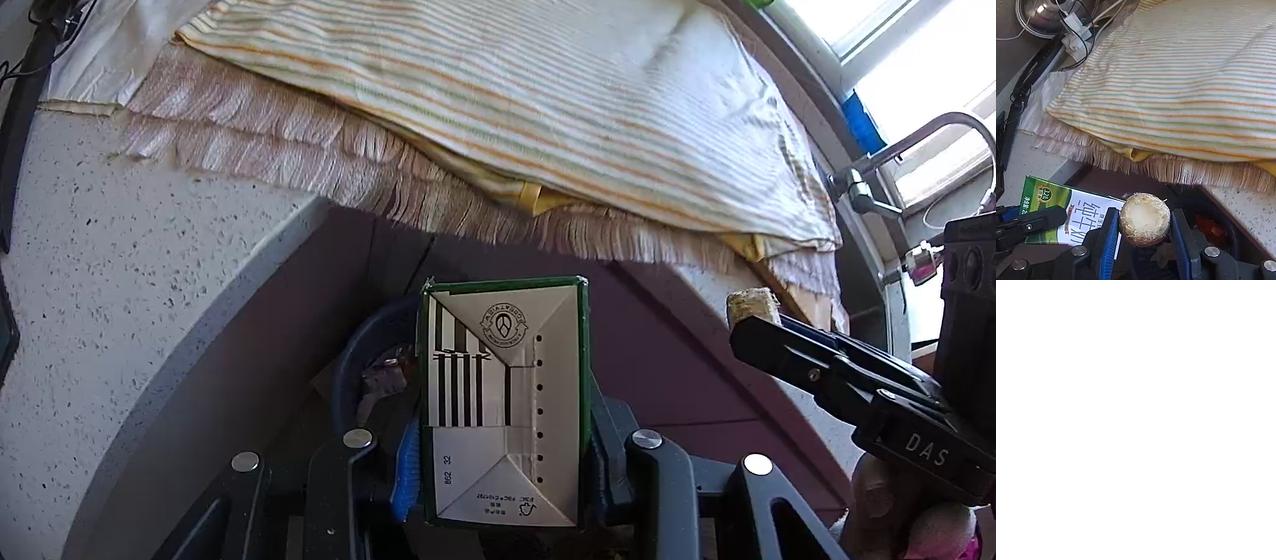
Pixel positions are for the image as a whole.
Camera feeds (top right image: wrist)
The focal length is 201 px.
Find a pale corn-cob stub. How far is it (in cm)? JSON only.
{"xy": [1145, 220], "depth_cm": 10.7}
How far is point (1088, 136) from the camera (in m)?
0.271
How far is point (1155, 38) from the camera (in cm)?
31.7
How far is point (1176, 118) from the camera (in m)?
0.205
